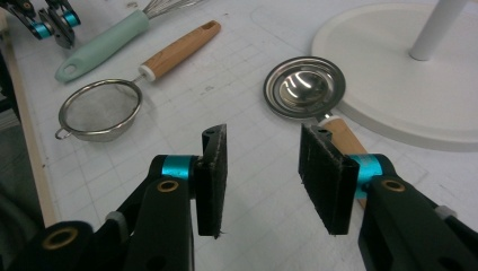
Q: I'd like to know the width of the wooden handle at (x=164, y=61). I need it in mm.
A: 19 mm.
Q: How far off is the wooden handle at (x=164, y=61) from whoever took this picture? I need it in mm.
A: 248 mm.
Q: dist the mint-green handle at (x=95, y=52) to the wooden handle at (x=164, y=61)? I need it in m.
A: 0.093 m.
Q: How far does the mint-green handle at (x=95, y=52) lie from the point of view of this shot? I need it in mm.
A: 276 mm.
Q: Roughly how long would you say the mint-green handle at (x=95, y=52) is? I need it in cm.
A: 12.6 cm.
